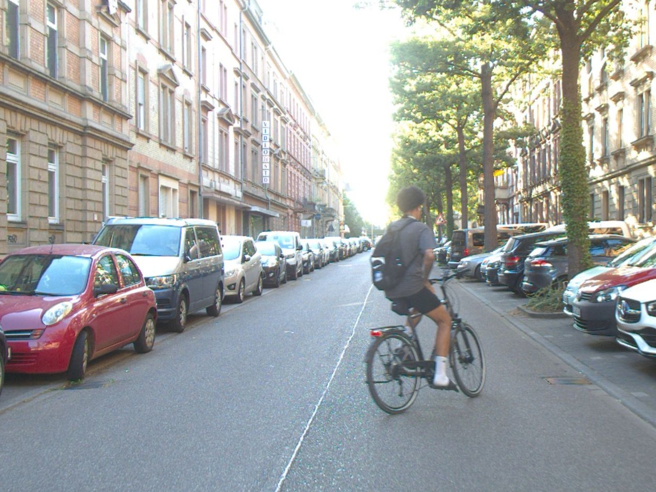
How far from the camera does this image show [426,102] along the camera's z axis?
41.5 meters

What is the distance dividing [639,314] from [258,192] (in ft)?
161

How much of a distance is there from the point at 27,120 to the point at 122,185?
22.8 feet

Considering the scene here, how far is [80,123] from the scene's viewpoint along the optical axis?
24810 millimetres

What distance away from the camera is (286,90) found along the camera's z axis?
74157 mm

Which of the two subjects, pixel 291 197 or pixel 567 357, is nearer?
pixel 567 357

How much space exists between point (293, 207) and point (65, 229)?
52.7 metres

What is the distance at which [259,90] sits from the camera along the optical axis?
2260 inches

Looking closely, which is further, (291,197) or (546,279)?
(291,197)

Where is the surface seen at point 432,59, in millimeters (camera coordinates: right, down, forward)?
(3600, -6154, 28888)

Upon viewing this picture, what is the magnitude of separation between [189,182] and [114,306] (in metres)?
27.6

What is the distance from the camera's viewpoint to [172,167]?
35475mm

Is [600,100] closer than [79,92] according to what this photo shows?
No

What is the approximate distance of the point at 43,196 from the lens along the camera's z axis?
22602 mm

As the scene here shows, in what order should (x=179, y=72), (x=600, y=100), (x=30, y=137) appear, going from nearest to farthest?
(x=30, y=137) < (x=179, y=72) < (x=600, y=100)

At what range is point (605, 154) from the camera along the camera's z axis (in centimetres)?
4142

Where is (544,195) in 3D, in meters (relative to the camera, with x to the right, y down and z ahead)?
(15.34, -3.39, 58.54)

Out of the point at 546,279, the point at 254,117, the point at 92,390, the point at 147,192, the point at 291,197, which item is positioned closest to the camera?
the point at 92,390

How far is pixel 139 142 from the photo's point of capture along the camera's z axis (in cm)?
3100

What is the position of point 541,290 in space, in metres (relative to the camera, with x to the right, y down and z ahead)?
(4.45, 0.88, 17.29)

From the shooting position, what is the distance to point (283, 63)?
6851cm

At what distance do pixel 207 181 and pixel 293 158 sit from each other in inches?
1465

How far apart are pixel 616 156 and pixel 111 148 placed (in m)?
23.8
